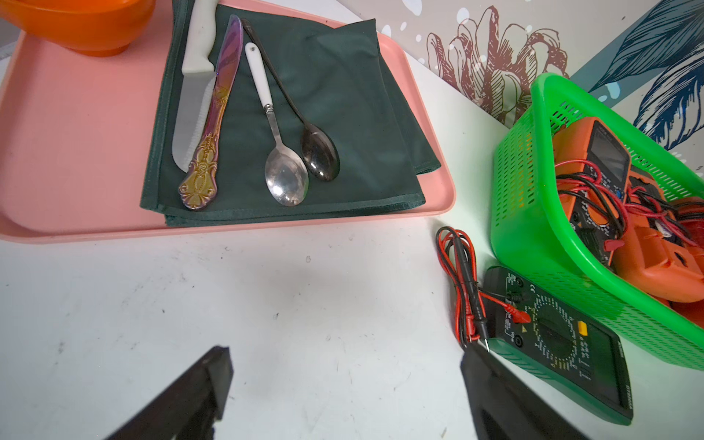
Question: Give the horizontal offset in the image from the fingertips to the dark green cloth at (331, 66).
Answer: 19 millimeters left

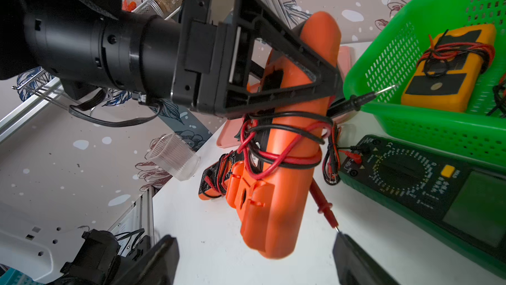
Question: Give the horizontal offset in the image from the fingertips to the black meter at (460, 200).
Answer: 200 millimeters right

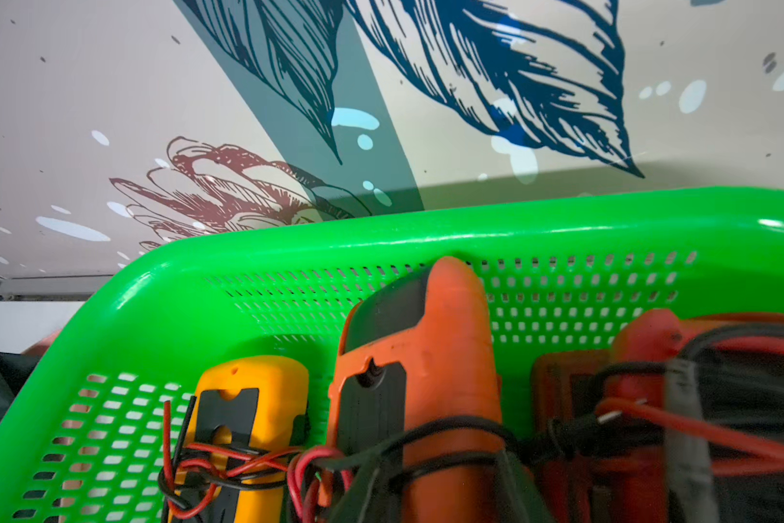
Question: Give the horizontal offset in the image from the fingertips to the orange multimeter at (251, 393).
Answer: 108 millimeters left

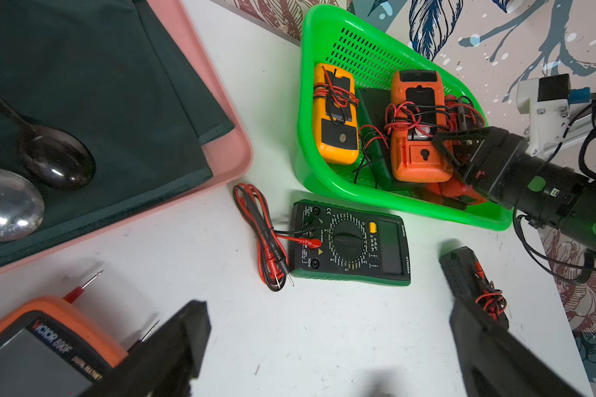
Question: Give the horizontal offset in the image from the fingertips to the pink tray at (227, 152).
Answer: 119 millimeters left

